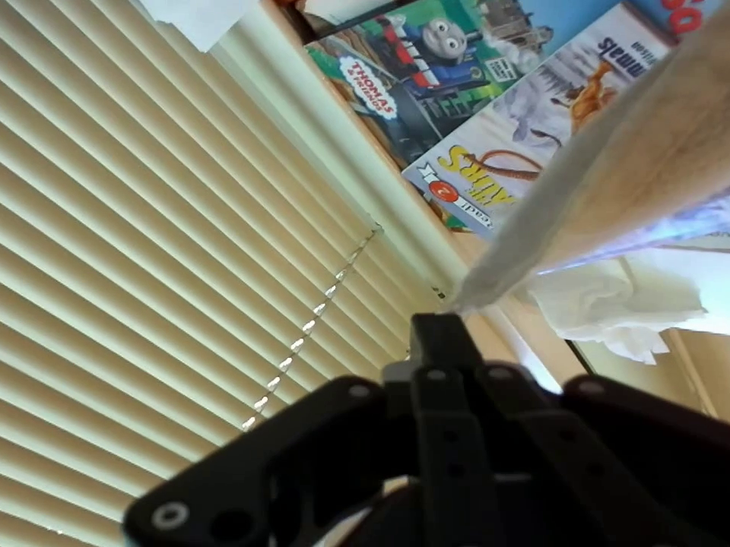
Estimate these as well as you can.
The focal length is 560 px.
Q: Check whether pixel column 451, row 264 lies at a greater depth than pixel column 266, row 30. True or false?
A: True
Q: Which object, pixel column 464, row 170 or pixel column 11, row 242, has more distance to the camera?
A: pixel column 464, row 170
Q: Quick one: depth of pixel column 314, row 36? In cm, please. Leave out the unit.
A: 36
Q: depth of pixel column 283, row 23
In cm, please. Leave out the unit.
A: 36
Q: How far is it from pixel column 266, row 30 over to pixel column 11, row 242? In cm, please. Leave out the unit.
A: 21
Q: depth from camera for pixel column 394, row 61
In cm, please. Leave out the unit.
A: 34
